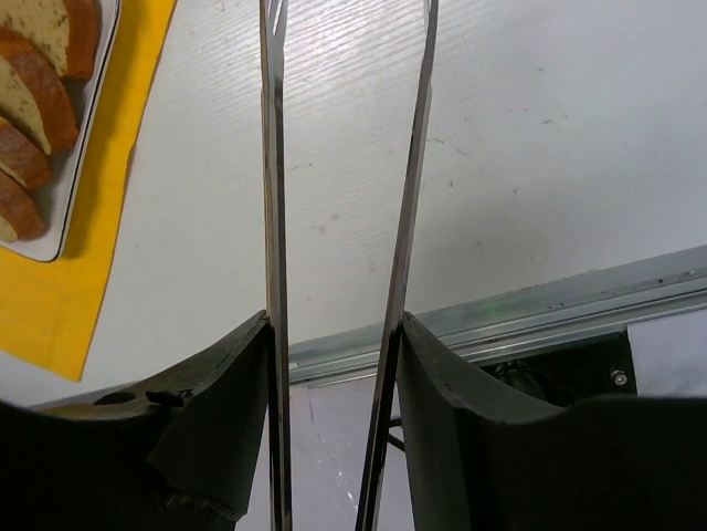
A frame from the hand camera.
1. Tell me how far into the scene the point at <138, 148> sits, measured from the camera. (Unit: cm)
about 37.2 centimeters
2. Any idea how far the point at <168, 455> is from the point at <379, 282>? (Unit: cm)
about 32.8 centimeters
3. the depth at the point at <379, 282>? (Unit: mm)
about 388 millimeters
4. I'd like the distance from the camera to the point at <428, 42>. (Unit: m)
about 0.316 meters
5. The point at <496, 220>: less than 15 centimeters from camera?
no
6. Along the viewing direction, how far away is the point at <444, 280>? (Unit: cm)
about 38.0 centimeters
